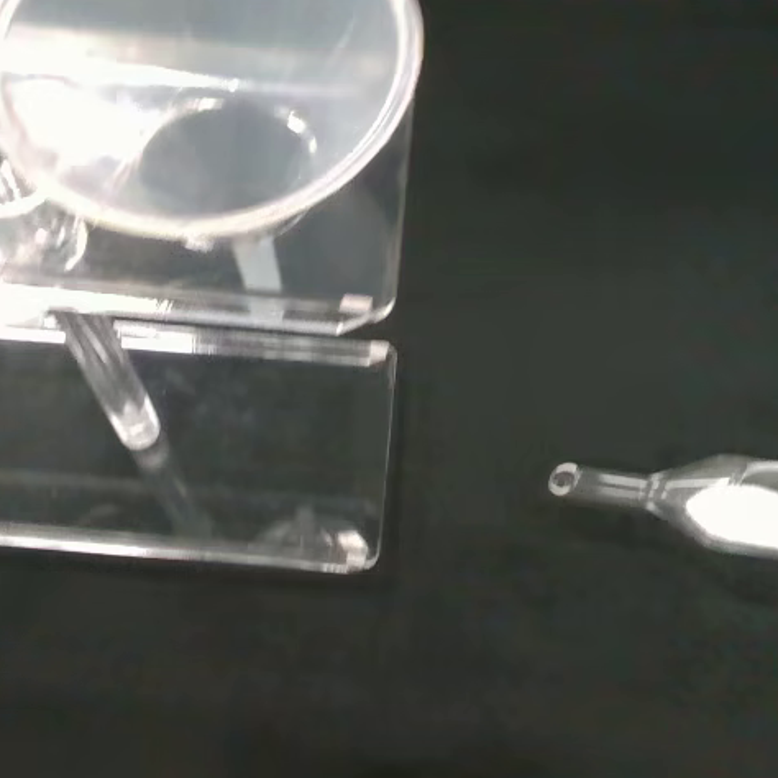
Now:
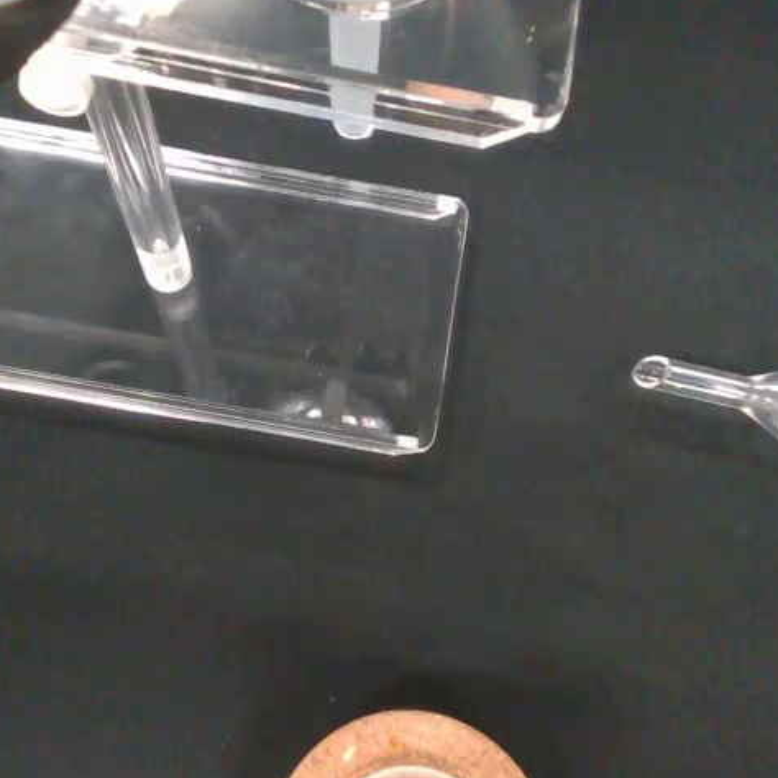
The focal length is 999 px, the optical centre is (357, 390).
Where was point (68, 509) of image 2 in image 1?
[64, 644]
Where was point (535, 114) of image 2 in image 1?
[373, 305]
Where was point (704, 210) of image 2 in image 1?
[602, 332]
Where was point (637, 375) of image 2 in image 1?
[552, 483]
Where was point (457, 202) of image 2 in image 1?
[386, 346]
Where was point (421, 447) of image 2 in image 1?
[367, 563]
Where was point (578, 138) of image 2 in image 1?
[488, 280]
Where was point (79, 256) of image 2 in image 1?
[65, 421]
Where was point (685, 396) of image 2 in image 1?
[594, 500]
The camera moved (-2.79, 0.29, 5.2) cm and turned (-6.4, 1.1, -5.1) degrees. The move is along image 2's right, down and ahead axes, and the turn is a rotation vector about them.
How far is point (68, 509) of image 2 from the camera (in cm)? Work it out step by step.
In image 1: (64, 644)
Lens distortion: small
With the camera's turn undone = (64, 644) rotated by (6.4, -1.1, 5.1) degrees = (33, 502)
Shift in x = 33 − 68 = -35 px
Pixels from centre = 33 − 357 = -324 px
Depth = (focal length × move right − pixels from centre × move ahead) / shift = (999 × (-2.79) − (-324) × 5.2) / (-35) = (-2787.21 − (-1684.8)) / (-35) = -1102.41 / (-35) = 31.5 cm
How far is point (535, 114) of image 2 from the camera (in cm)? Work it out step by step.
In image 1: (373, 305)
Lens distortion: small
With the camera's turn undone = (373, 305) rotated by (6.4, -1.1, 5.1) degrees = (367, 192)
Shift in x = 367 − 535 = -168 px
Pixels from centre = 367 − 357 = 10 px
Depth = (focal length × move right − pixels from centre × move ahead) / shift = (999 × (-2.79) − 10 × 5.2) / (-168) = (-2787.21 − 52) / (-168) = -2839.21 / (-168) = 16.9 cm
